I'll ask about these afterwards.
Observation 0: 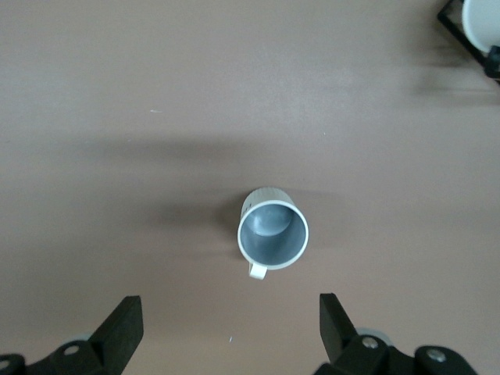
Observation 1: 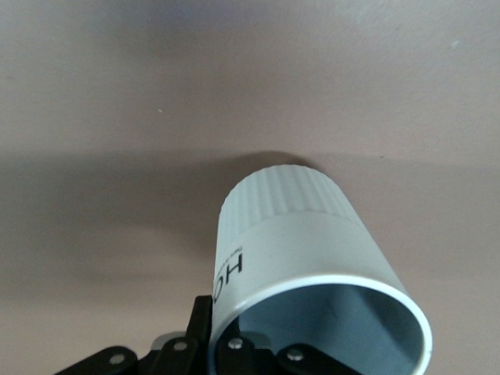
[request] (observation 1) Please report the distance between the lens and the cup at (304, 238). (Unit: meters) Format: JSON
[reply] {"value_m": 0.141}
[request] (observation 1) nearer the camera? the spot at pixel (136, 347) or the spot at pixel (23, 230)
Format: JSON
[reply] {"value": "spot at pixel (23, 230)"}
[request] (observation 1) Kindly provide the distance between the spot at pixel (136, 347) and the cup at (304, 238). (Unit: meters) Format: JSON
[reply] {"value_m": 0.251}
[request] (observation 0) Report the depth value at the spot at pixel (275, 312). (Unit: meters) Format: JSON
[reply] {"value_m": 0.478}
